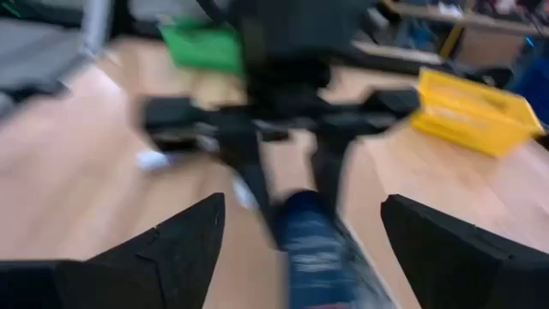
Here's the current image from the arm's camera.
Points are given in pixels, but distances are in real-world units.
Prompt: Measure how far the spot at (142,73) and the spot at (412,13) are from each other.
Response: approximately 172.4 centimetres

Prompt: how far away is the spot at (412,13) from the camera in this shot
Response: approximately 163.1 centimetres

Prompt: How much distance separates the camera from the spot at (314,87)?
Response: approximately 17.6 centimetres

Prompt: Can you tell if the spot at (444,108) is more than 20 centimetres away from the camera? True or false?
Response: true

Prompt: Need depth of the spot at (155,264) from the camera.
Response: approximately 5.8 centimetres

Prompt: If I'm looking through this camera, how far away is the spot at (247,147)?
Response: approximately 16.4 centimetres

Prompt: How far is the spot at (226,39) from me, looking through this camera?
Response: approximately 44.7 centimetres

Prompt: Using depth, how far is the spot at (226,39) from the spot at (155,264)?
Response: approximately 44.5 centimetres

